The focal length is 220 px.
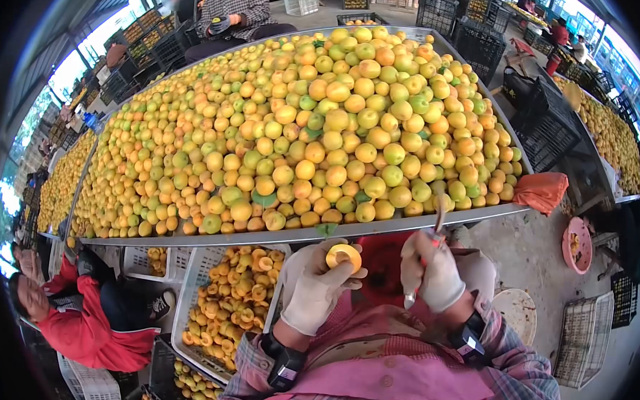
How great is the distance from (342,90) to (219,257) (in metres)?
0.743

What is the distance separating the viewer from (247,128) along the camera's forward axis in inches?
22.34

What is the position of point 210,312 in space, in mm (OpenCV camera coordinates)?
(-387, 387, 638)

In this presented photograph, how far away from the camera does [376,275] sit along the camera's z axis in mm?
768

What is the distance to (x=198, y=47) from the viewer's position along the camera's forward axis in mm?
1041

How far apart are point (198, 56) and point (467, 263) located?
168.7cm

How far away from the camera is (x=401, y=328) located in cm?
38.3

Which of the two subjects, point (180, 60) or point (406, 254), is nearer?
point (406, 254)

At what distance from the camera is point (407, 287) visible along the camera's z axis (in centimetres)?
29.1

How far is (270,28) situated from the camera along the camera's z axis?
1.033 meters

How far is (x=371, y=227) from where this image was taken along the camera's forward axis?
448 millimetres

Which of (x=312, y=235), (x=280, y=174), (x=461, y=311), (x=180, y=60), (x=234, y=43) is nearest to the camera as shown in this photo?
(x=461, y=311)

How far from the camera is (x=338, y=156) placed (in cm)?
50.3

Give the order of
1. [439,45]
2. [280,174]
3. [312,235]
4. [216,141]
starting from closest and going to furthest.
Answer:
[312,235], [280,174], [216,141], [439,45]

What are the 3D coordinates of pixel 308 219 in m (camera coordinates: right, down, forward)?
(-0.025, 0.043, 0.498)

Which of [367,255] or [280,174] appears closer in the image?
[280,174]

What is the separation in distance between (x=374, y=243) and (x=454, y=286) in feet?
1.945

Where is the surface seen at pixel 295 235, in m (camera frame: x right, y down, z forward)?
(-0.050, 0.072, 0.451)

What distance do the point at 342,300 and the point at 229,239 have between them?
28.7cm

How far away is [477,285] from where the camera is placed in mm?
358

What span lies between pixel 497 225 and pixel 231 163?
3.739 ft

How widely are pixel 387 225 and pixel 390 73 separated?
357mm

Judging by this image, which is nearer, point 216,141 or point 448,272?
point 448,272
